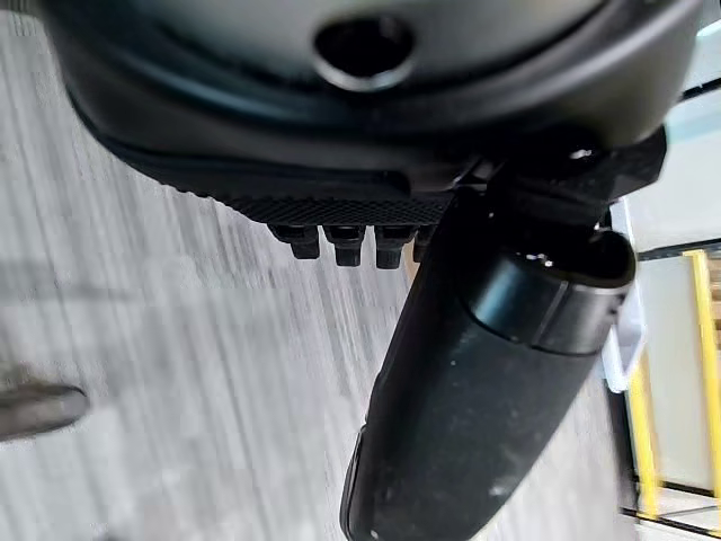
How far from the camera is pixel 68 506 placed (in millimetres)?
477

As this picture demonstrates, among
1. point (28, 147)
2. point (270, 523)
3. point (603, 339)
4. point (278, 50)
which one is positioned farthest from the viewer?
point (270, 523)

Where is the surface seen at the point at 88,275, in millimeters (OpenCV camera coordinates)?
(-429, -13, 512)

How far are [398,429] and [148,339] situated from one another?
0.613 meters

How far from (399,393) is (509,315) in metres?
0.032

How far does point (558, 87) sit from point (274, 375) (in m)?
0.733

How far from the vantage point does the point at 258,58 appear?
4.4 cm

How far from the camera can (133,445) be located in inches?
21.20

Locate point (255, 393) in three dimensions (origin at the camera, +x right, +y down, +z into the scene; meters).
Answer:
(-0.238, 0.217, 0.677)

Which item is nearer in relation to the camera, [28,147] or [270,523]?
[28,147]

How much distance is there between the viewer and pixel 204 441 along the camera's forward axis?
1.994 feet

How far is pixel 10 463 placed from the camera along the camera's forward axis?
44.1cm

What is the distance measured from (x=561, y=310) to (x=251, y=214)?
80 millimetres

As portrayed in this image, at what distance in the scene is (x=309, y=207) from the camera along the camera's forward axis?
89mm

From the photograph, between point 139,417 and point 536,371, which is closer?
point 536,371

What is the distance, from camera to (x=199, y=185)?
0.217 feet

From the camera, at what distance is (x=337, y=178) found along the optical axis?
6.2 centimetres

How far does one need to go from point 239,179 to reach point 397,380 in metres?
0.054

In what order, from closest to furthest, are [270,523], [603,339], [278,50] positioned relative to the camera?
1. [278,50]
2. [603,339]
3. [270,523]

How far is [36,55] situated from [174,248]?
324mm

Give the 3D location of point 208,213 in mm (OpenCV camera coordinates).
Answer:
(-309, -131, 635)

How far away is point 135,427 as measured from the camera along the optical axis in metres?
0.542

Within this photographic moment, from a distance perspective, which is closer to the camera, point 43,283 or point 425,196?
point 425,196
